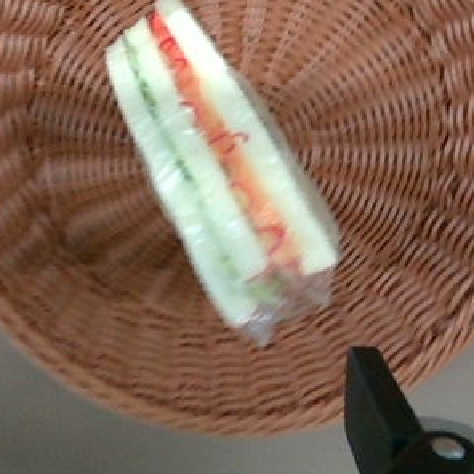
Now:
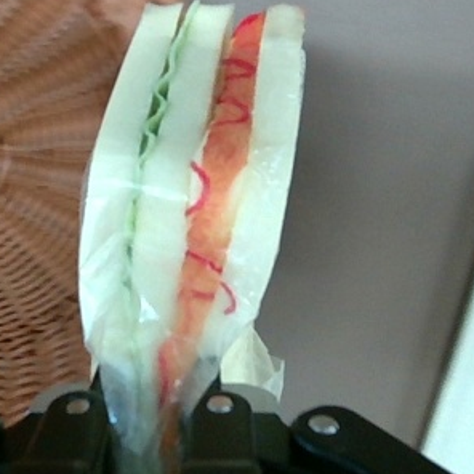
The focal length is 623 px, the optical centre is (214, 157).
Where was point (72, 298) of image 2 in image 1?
[375, 265]
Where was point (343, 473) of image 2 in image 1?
on the gripper
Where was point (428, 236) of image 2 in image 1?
out of view
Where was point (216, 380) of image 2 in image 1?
on the gripper
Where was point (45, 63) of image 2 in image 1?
[346, 50]
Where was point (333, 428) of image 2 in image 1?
on the gripper
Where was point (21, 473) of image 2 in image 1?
on the gripper
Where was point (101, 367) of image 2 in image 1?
on the gripper
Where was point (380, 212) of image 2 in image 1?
out of view
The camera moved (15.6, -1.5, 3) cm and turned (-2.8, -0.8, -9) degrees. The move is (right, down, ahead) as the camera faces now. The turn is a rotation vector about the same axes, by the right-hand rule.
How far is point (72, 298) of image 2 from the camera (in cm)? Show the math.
Match in image 1: (375, 265)
Lens distortion: small
Corrected for the turn = (375, 265) rotated by (2.8, 0.8, 9) degrees = (366, 259)
Disparity in x = 366 - 72 = 294 px
Pixels from centre = 366 - 214 = 152 px
Depth = (focal length × move right - pixels from centre × move ahead) / disparity = (623 × 15.6 - 152 × 3) / 294 = (9718.8 - 456) / 294 = 9262.8 / 294 = 31.5 cm
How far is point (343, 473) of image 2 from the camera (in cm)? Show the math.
Match in image 1: it moves with the camera, so can't triangulate
Depth by eye ≈ 9.7 cm
